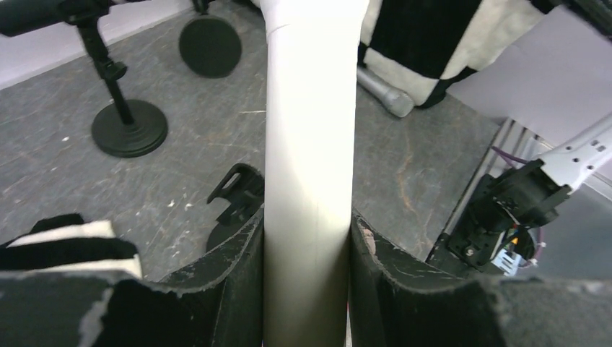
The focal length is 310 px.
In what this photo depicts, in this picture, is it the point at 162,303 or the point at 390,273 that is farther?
the point at 390,273

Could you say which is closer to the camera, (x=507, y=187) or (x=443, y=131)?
(x=507, y=187)

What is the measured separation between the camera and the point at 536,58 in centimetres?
61.2

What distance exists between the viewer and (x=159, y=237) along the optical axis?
0.434 meters

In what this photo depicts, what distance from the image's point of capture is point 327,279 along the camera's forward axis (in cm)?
10.6

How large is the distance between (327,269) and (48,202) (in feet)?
1.613

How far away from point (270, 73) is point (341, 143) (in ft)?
0.118

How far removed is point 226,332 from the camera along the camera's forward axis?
6.5 cm

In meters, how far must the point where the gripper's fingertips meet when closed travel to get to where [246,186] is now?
0.143

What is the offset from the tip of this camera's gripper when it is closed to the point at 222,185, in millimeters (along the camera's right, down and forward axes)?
(-75, -9, 124)

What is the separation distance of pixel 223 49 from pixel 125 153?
252 millimetres

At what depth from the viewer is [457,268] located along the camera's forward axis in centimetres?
49.4

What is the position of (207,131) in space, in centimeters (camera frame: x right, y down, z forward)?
(-18.0, -7.5, 54.1)

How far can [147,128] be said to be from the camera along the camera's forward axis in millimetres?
502

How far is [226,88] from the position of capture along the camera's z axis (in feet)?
1.970

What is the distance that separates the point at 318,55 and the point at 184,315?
0.087 m

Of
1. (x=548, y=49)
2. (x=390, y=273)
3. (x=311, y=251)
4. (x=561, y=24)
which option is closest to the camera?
(x=390, y=273)

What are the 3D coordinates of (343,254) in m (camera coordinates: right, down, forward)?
(0.012, 0.028, 0.111)

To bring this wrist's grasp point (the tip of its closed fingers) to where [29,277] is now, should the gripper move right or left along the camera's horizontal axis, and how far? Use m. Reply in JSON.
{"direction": "left", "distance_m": 0.029}

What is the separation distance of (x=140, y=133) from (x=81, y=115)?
0.115 metres

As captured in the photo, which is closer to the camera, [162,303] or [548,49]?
[162,303]

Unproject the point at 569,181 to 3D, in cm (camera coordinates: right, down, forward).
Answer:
(34.3, 0.9, 41.0)

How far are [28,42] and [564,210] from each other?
102.2 cm

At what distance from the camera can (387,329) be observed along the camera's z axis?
61 millimetres

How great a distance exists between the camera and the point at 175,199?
1.531 ft

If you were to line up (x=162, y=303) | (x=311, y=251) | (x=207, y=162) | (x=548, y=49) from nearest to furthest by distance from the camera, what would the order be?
(x=162, y=303), (x=311, y=251), (x=207, y=162), (x=548, y=49)

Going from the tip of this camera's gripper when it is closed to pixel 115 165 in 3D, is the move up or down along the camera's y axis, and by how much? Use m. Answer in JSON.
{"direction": "up", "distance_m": 0.033}
